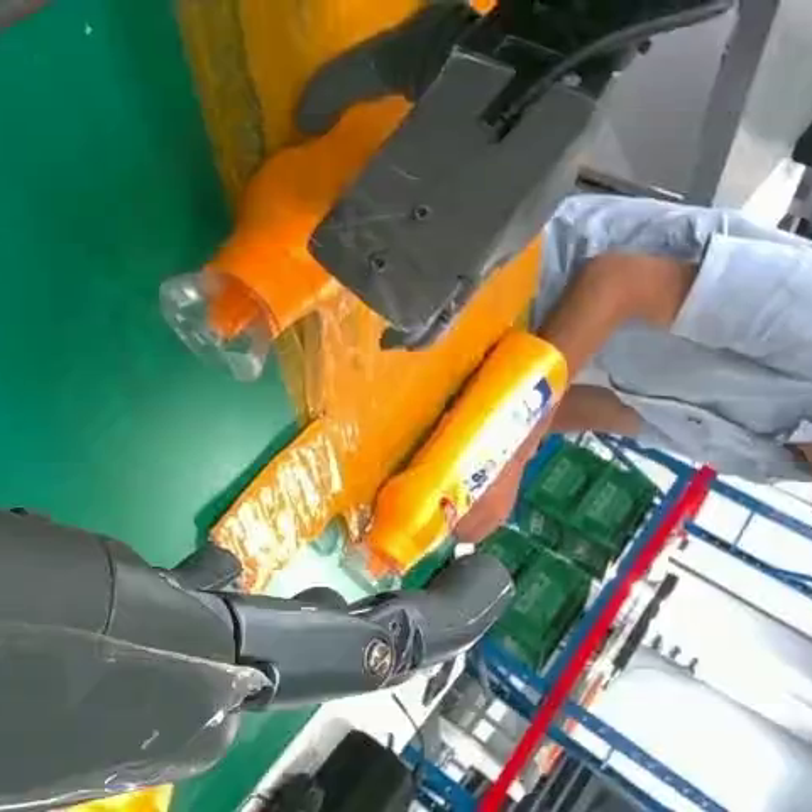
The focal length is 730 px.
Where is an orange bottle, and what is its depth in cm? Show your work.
Position in the image: (516, 384)
Edges: (371, 567), (549, 345)
Span in pixels = √((549 − 371)² + (567 − 345)²) = 285 px
Physical span ≈ 25.1 cm
Distance from the camera = focal length × physical span ÷ span in pixels = 730 × 25.1 ÷ 285 = 64.3 cm
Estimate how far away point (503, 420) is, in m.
0.632
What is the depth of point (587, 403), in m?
0.990
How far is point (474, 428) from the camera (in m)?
0.626
